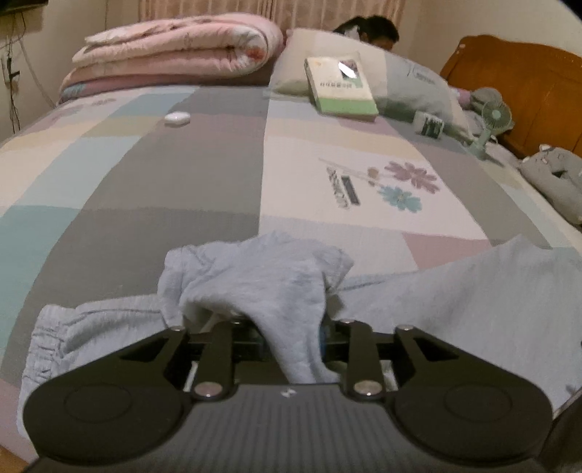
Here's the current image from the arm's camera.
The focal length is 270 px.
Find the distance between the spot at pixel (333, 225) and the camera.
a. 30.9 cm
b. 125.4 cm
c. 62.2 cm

a

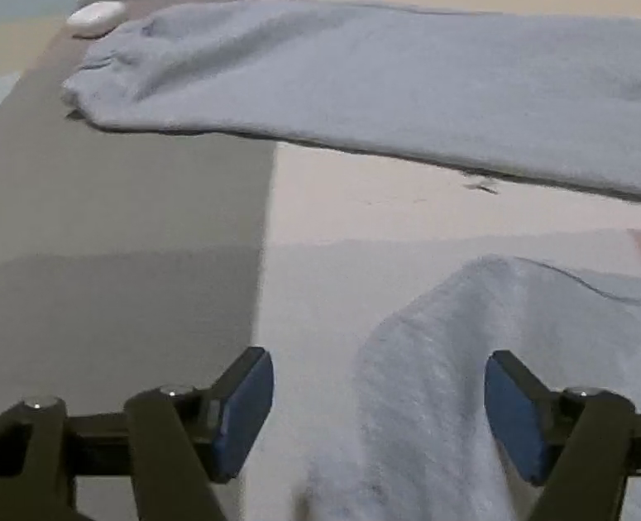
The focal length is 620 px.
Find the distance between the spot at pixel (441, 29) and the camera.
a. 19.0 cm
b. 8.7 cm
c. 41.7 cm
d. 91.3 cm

c

